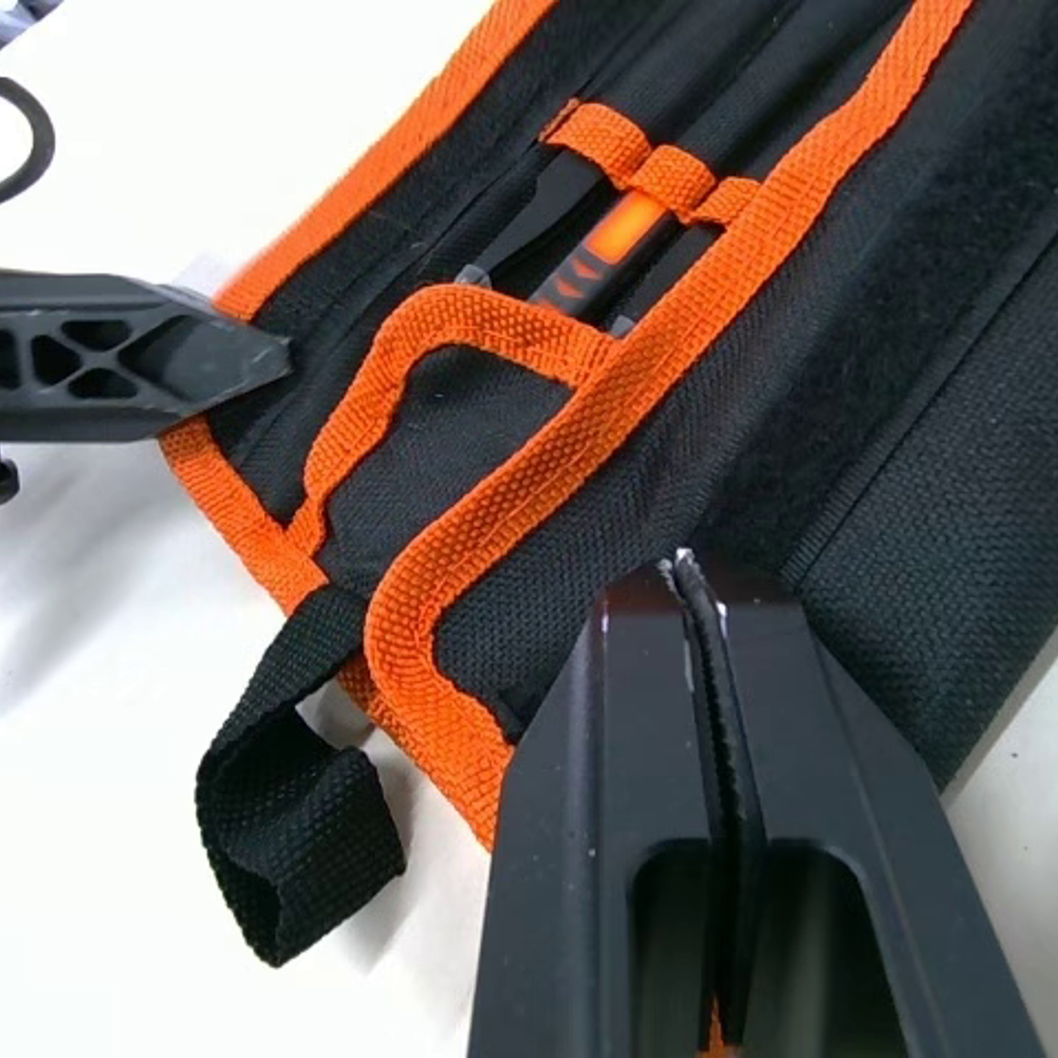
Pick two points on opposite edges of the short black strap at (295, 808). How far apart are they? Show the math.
Physical size ≈ 4.0 cm
Endpoints: (271, 646), (316, 941)
Size in the image = √((316 − 271)² + (941 − 646)²) = 298 px
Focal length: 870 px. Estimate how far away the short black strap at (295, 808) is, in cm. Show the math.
Distance = focal length × physical size ÷ size in the image = 870 × 4.0 ÷ 298 = 11.7 cm
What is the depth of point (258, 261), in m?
0.162
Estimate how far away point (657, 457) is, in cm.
11.7
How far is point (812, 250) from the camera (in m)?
0.120
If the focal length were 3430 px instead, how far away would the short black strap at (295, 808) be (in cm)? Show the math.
Distance = focal length × physical size ÷ size in the image = 3430 × 4.0 ÷ 298 = 46.0 cm
